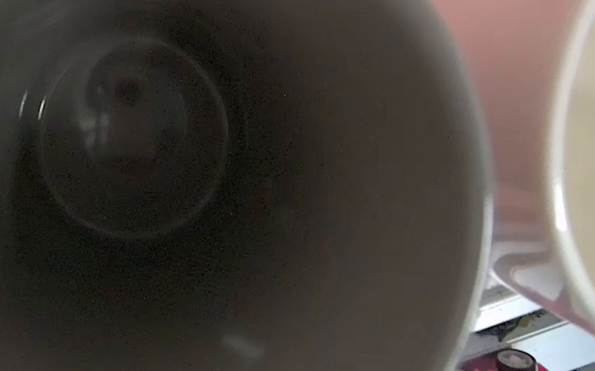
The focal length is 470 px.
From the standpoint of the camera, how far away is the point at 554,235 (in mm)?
82

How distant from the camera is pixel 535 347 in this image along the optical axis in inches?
9.25

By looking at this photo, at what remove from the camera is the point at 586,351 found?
245 millimetres

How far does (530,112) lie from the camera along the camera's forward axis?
82 mm

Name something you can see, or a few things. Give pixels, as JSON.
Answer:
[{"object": "dark grey mug", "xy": [143, 187]}]

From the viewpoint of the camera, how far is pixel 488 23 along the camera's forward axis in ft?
0.313

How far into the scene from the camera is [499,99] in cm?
8.9
